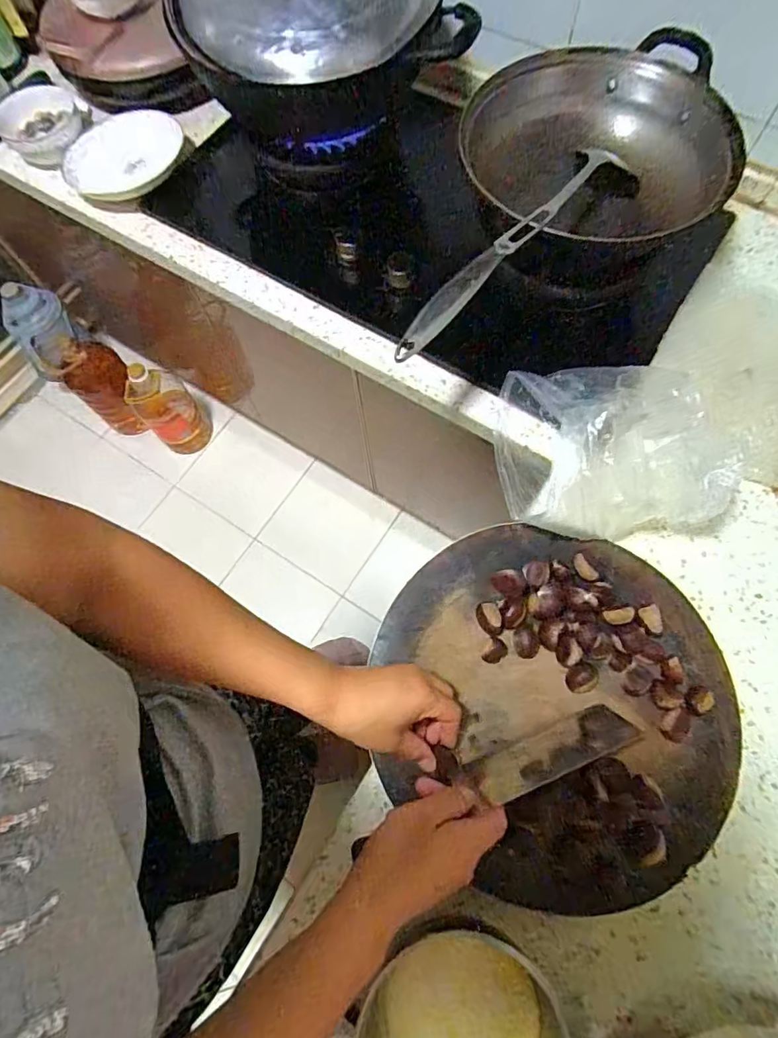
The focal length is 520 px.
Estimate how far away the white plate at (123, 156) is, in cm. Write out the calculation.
Edges: (64, 156), (181, 155)
True size ≈ 18.6 cm
Size in the image = √((181 − 64)² + (156 − 155)²) = 117 px
Depth = focal length × true size / size in the image = 520 × 18.6 / 117 = 82.7 cm
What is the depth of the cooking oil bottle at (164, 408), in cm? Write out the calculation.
Edges: (127, 366), (208, 444)
True size ≈ 30.7 cm
Size in the image = √((208 − 127)² + (444 − 366)²) = 112 px
Depth = focal length × true size / size in the image = 520 × 30.7 / 112 = 142.5 cm
